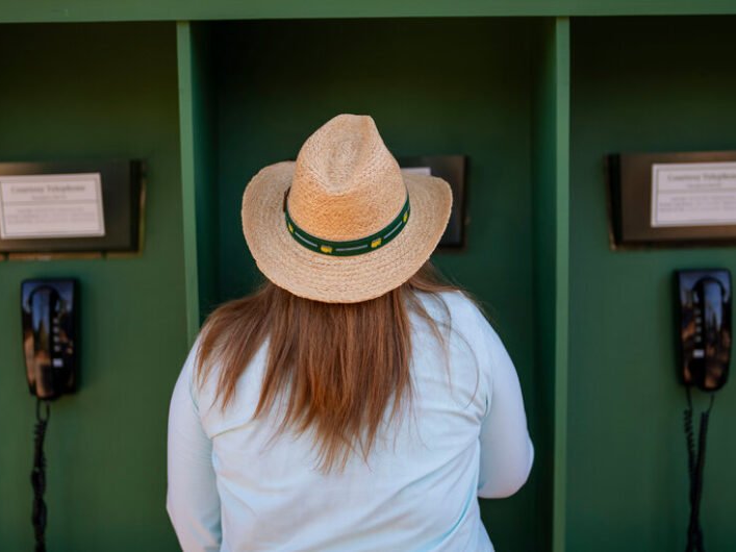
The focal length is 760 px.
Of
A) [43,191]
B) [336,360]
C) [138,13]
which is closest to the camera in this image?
[336,360]

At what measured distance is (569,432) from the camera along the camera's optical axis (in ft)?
8.09

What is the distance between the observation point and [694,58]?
7.80 feet

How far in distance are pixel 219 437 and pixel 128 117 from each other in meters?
1.29

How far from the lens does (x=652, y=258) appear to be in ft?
7.92

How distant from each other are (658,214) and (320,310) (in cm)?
137

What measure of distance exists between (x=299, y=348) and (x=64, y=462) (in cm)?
141

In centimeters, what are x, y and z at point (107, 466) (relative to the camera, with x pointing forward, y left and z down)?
(246, 84, 61)

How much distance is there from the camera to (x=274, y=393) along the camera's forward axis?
55.9 inches

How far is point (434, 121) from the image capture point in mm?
2385

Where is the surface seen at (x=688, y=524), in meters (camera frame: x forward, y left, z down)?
(2.47, -1.04, 0.81)

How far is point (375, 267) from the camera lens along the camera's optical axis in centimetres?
147

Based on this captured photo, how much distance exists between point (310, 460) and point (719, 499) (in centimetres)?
168

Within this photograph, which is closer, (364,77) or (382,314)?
(382,314)

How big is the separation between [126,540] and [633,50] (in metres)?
2.25

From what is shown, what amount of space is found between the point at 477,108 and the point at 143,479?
160 centimetres

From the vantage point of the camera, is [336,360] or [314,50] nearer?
[336,360]

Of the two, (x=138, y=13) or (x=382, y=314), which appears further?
(x=138, y=13)

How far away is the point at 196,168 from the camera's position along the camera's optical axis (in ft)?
6.42

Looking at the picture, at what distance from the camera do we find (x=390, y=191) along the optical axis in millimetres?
1478

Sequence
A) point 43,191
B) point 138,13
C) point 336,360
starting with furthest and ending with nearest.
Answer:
point 43,191 > point 138,13 > point 336,360

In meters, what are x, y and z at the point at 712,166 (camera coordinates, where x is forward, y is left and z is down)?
(2.34, -1.06, -0.34)

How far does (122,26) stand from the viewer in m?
2.36
